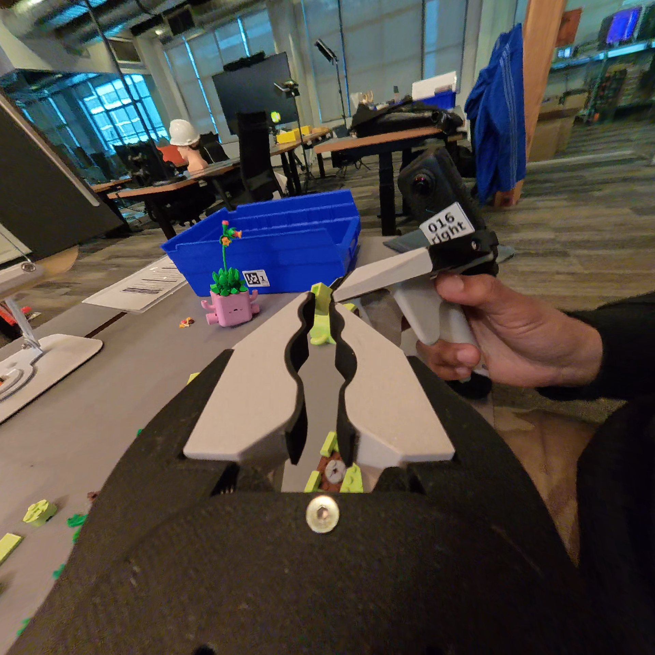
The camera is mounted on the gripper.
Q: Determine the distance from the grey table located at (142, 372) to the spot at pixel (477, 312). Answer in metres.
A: I get 0.392 metres.
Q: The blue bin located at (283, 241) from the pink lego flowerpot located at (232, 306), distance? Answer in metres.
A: Roughly 0.116 metres in a straight line.
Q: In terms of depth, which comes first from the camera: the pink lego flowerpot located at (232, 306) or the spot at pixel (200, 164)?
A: It looks like the pink lego flowerpot located at (232, 306) is nearer.
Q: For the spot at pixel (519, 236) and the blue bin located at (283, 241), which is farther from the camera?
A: I'd go with the spot at pixel (519, 236).
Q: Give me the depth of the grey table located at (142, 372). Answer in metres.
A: It's roughly 0.358 metres from the lens.
